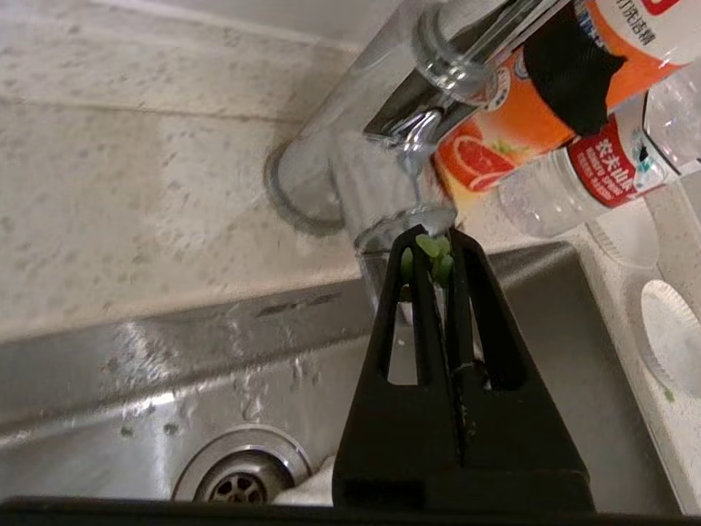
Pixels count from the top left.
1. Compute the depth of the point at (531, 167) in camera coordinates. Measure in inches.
10.9 inches
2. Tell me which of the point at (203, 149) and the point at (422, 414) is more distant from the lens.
the point at (203, 149)
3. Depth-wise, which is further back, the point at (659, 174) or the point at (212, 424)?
the point at (212, 424)
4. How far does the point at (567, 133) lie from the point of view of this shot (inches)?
8.2 inches
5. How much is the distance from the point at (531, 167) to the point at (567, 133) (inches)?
2.7 inches
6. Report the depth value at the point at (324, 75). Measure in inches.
8.6 inches
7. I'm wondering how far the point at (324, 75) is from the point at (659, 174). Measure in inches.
7.3 inches
